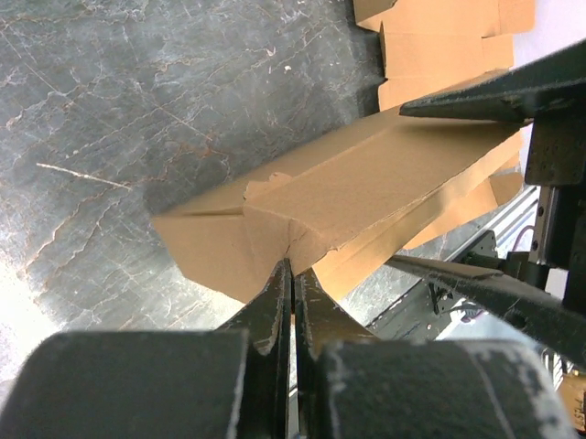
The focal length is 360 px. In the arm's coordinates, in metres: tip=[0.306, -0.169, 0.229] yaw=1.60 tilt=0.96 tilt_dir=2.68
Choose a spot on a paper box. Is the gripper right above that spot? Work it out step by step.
Paper box: pixel (349, 197)
Going straight down, the gripper lands at: (255, 256)
Error right in the picture ≈ 0.019 m
Error up in the picture ≈ 0.029 m
Picture right, in the arm's axes = (cos(yaw), sin(yaw)) = (cos(1.60), sin(1.60)) = (-0.029, 1.000)
Picture up, in the arm's axes = (-sin(yaw), cos(yaw)) = (-1.000, -0.029)
Move = error right × picture right + error up × picture up = 0.019 × (-0.029, 1.000) + 0.029 × (-1.000, -0.029) = (-0.030, 0.018) m
New position = tip + move = (0.306, -0.169) + (-0.030, 0.018) = (0.276, -0.151) m
Length of the move = √((-0.030)² + 0.018²) = 0.035 m
Lined up (within 0.02 m)? 0.035 ≥ 0.02, so no
